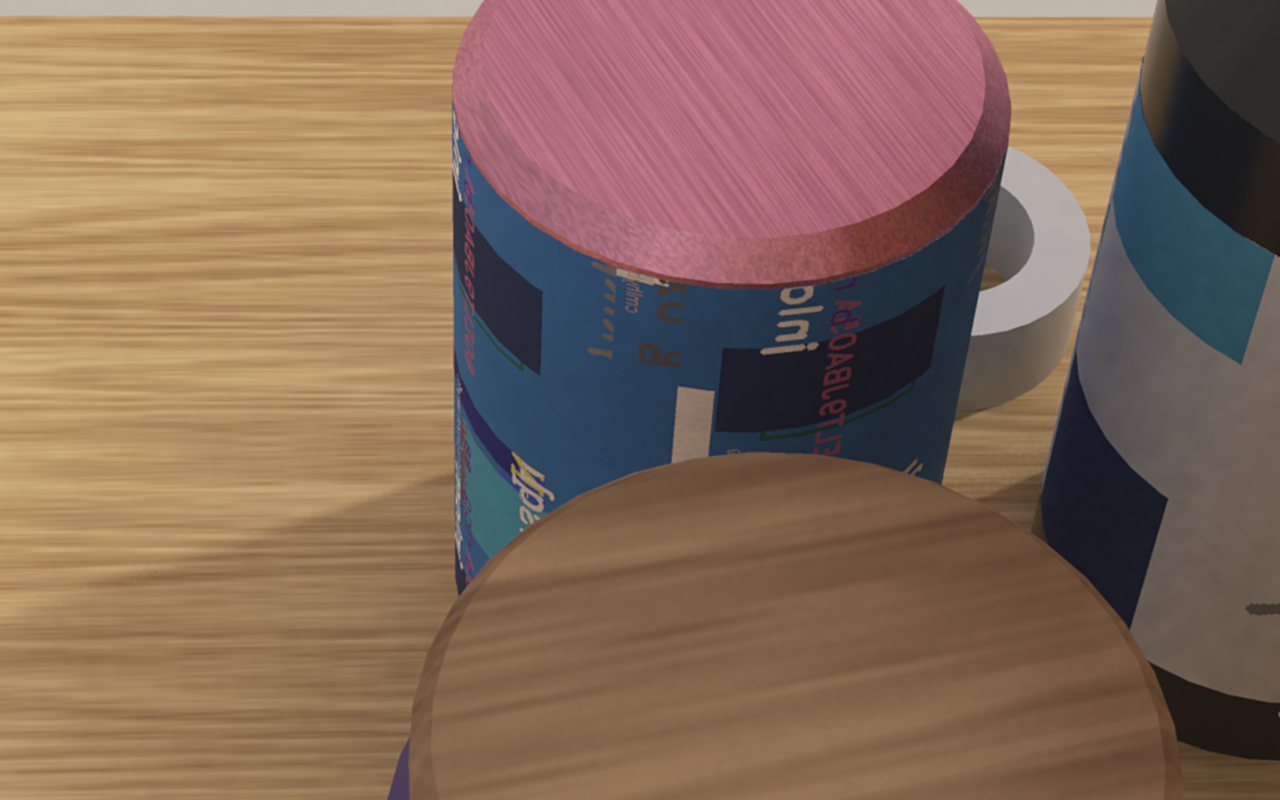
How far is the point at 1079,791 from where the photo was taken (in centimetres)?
24.5

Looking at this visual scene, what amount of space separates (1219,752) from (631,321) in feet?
0.444

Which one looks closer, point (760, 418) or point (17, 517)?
point (760, 418)

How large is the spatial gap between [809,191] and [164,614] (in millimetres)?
144

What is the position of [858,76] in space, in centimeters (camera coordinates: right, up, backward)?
(2.9, 4.2, -35.5)

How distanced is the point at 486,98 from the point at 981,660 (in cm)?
12.6

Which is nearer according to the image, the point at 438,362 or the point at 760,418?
the point at 760,418

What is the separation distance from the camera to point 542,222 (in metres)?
0.340

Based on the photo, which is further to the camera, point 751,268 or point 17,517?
point 17,517

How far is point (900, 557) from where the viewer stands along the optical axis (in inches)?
10.32

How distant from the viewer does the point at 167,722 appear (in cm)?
41.5

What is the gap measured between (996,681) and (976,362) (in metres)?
0.208

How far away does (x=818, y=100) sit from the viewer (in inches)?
13.86

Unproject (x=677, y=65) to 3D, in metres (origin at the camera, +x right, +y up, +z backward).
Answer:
(0.005, 0.044, -0.355)

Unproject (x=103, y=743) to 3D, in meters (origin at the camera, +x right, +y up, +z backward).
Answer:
(-0.081, -0.052, -0.412)

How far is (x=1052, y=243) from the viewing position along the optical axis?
467 mm

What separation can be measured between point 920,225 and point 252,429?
0.155m

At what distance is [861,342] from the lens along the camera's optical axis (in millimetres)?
348

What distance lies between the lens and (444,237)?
489mm

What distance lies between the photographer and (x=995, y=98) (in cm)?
35.6
